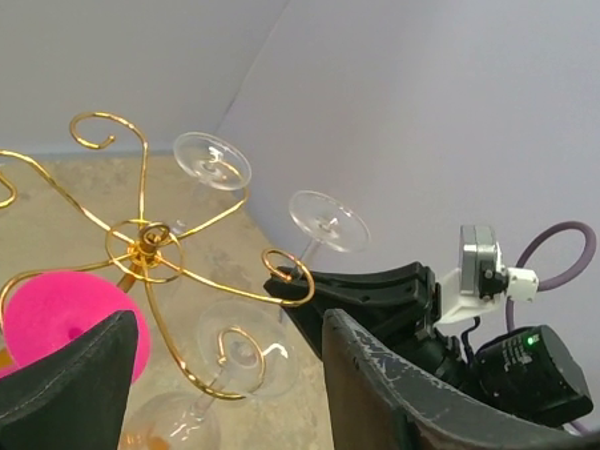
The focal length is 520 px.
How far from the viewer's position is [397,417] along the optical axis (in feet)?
0.257

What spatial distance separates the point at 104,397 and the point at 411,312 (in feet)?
0.993

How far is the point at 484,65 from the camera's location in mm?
763

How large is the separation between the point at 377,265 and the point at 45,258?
0.533m

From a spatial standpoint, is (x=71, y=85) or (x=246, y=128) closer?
(x=71, y=85)

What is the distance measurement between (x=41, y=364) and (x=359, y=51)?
2.801ft

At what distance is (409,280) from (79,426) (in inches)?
13.35

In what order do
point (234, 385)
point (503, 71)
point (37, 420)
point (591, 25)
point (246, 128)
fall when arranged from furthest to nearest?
point (246, 128) → point (503, 71) → point (591, 25) → point (234, 385) → point (37, 420)

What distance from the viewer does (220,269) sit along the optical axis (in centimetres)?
85.6

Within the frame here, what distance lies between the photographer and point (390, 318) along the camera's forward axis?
392mm

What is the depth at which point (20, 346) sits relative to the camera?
0.744 ft

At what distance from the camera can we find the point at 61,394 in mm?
83

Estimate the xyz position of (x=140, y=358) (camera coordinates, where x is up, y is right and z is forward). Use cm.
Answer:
(-6.8, -8.2, 25.7)

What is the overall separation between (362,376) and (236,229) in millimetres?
864

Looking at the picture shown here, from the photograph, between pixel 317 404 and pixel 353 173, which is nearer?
pixel 317 404

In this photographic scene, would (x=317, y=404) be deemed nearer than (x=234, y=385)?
No

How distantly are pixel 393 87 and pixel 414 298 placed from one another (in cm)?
54.8

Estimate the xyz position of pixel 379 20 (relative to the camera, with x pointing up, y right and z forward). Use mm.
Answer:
(328, 127, 848)

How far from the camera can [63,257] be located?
0.694 m

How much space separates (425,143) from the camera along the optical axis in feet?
2.720

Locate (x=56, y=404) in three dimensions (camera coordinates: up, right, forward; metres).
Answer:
(-0.029, -0.040, 0.081)

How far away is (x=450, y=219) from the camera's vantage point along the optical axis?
0.821m

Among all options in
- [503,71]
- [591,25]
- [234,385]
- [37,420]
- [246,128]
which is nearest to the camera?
[37,420]
